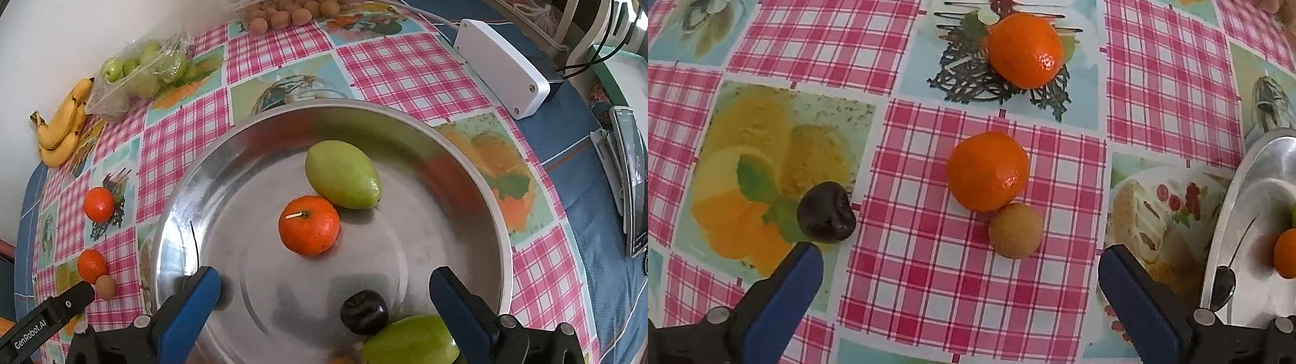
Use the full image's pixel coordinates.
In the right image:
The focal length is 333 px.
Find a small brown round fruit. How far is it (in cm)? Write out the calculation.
Location: (1016, 230)
Edges: (1006, 257), (1024, 204)
Span in pixels = sqrt((1024 - 1006)^2 + (257 - 204)^2) = 56 px
True span ≈ 2.5 cm
Depth = focal length * true span / span in pixels = 333 * 2.5 / 56 = 14.9 cm
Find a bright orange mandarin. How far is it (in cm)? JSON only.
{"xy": [988, 171], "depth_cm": 13.5}
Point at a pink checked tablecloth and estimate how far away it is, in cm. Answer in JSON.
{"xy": [844, 10], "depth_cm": 19.6}
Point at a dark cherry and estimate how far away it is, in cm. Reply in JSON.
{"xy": [826, 213], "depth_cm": 13.8}
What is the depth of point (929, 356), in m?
0.137
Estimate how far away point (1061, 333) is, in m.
0.142
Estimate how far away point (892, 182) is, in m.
0.164
